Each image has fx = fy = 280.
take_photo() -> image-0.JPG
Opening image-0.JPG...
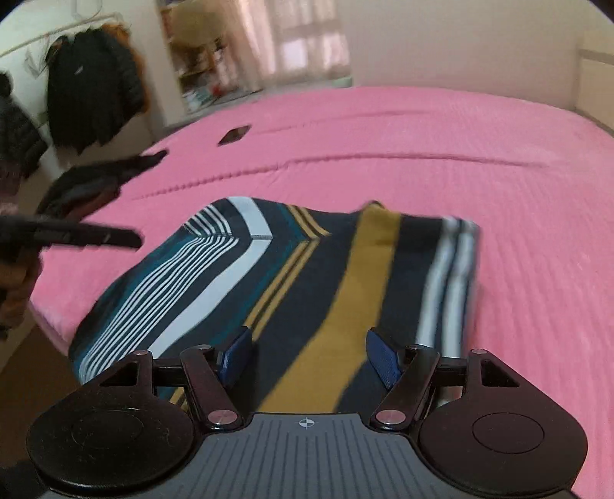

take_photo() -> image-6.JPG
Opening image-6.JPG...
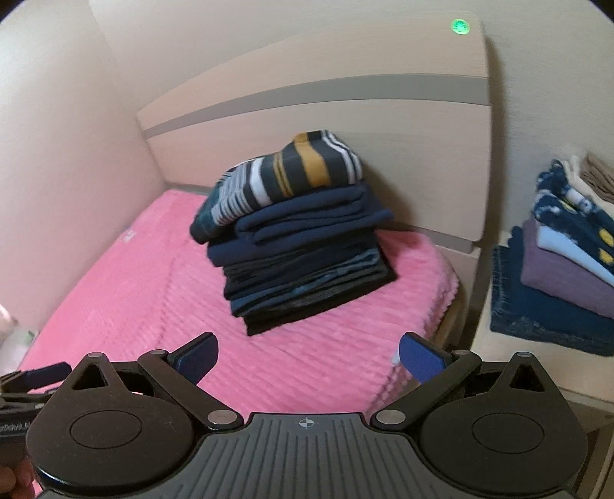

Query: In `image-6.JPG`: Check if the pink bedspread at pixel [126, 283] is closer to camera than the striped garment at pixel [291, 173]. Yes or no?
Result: no
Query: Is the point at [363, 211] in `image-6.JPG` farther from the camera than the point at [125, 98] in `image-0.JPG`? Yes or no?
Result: no
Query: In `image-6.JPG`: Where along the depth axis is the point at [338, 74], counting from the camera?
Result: around 46.3 centimeters
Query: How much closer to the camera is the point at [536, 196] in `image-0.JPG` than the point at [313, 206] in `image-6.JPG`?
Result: 16.8 centimeters
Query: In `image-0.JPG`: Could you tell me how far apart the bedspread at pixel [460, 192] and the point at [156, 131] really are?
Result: around 223.1 centimeters
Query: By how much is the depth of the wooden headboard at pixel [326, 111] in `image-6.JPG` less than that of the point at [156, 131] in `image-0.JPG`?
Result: 127.1 centimeters
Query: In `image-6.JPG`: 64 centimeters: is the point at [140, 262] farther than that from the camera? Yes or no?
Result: yes
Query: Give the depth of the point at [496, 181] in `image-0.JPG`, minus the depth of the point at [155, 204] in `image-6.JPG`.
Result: -106.3 centimeters
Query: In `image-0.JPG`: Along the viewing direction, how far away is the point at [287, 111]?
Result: around 88.4 centimeters
